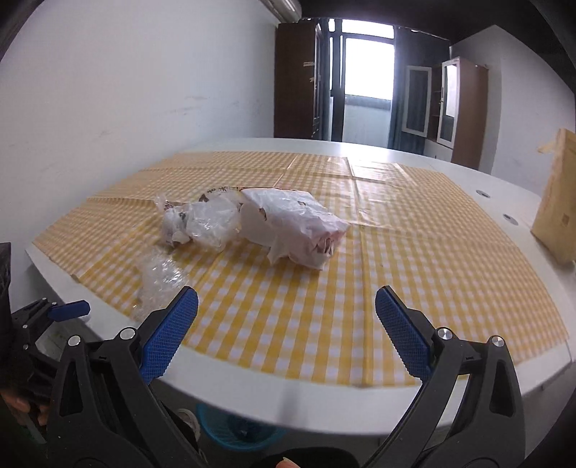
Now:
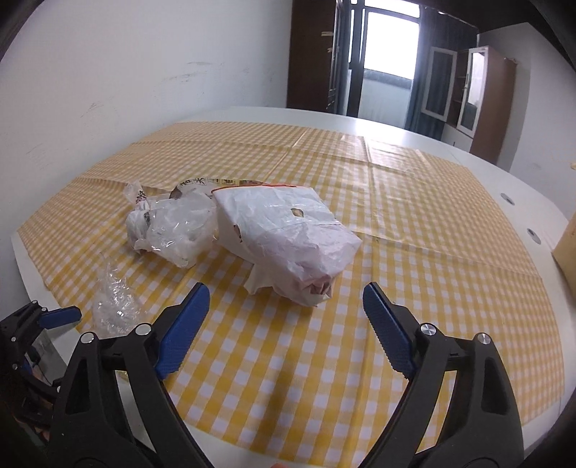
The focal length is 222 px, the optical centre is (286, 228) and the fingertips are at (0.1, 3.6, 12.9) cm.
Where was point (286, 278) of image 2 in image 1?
[299, 243]
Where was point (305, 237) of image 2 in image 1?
[310, 213]
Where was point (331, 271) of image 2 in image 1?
[330, 230]
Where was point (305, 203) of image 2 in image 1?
[306, 200]
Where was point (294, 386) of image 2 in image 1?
[314, 322]
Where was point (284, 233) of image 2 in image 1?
[296, 211]
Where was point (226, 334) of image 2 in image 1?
[256, 292]
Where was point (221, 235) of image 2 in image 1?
[244, 226]
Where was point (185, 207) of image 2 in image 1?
[213, 208]
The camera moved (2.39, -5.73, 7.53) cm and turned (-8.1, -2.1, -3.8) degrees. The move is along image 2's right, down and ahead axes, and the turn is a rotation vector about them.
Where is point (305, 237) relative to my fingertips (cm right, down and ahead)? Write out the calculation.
In image 1: (310, 213)
Lens distortion: small
With the camera's turn undone = (310, 213) rotated by (8.1, 2.1, 3.8) degrees = (321, 183)
Shift in y = 183 - 237 = -54 px
Pixels from centre = 183 - 228 = -45 px
Depth = (focal length * move down - pixels from centre * move ahead) / shift = (222 * (-5.73) - (-45) * 7.53) / (-54) = (-1272.06 - (-338.85)) / (-54) = -933.21 / (-54) = 17.3 cm
Right of the camera = (x - centre x) * depth / focal length = (305 - 286) * 17.3 / 222 = 1.5 cm
Down from the camera = (y - centre y) * depth / focal length = (237 - 228) * 17.3 / 222 = 0.7 cm
Offset = (right, down, depth) - fingertips = (1.5, 0.7, 17.3) - (0.1, 3.6, 12.9) = (1.4, -2.9, 4.4) cm
Between the fingers? no
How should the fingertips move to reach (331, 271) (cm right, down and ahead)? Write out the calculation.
In image 1: (330, 230)
Lens distortion: small
With the camera's turn undone = (330, 230) rotated by (8.1, 2.1, 3.8) degrees = (340, 202)
Shift in y = 202 - 271 = -69 px
Pixels from centre = 202 - 228 = -26 px
Depth = (focal length * move down - pixels from centre * move ahead) / shift = (222 * (-5.73) - (-26) * 7.53) / (-69) = (-1272.06 - (-195.78)) / (-69) = -1076.28 / (-69) = 15.6 cm
Right of the camera = (x - centre x) * depth / focal length = (331 - 286) * 15.6 / 222 = 3.2 cm
Down from the camera = (y - centre y) * depth / focal length = (271 - 228) * 15.6 / 222 = 3.0 cm
Offset = (right, down, depth) - fingertips = (3.2, 3.0, 15.6) - (0.1, 3.6, 12.9) = (3.1, -0.6, 2.7) cm
Between the fingers? no
